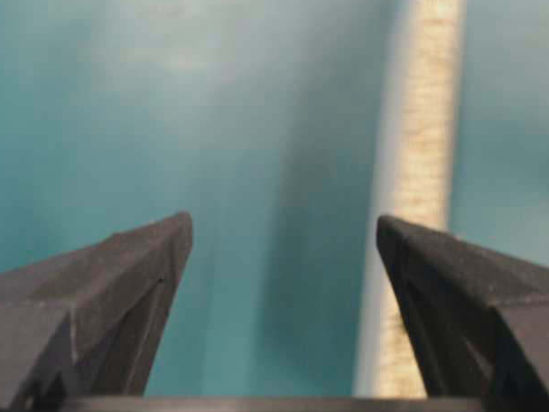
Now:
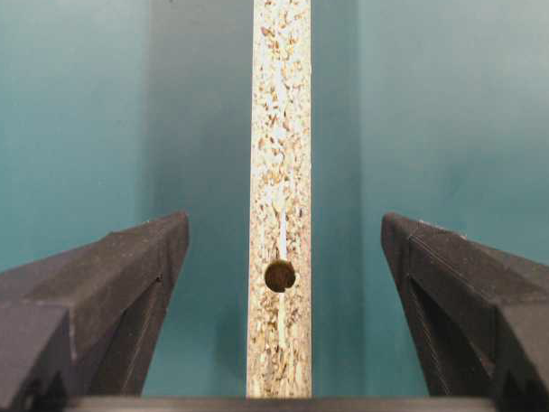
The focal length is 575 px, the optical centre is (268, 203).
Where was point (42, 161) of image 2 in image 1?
[198, 201]
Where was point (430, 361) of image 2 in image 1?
on the gripper
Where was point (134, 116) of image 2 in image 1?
[274, 174]
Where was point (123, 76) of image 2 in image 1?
[269, 142]
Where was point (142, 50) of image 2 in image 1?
[285, 123]
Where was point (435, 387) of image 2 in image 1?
on the gripper
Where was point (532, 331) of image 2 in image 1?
on the gripper
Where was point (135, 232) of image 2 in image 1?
on the gripper
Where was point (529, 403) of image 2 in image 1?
on the gripper
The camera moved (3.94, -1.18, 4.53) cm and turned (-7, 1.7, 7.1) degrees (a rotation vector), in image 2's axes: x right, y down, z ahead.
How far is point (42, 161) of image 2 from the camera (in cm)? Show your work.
Same point in image 1: (198, 201)
Lens distortion: small
With the camera's turn undone = (198, 201) rotated by (7, -1.7, -7.1) degrees = (176, 140)
Disparity in x = 176 − 42 = 134 px
Pixels from centre = 176 − 268 = -92 px
Depth = (focal length × move right − pixels from centre × move ahead) / disparity = (575 × 3.94 − (-92) × 4.53) / 134 = (2265.5 − (-416.76)) / 134 = 2682.26 / 134 = 20.0 cm
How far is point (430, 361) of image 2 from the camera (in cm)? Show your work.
Same point in image 1: it moves with the camera, so can't triangulate
Estimated depth ≈ 12.9 cm
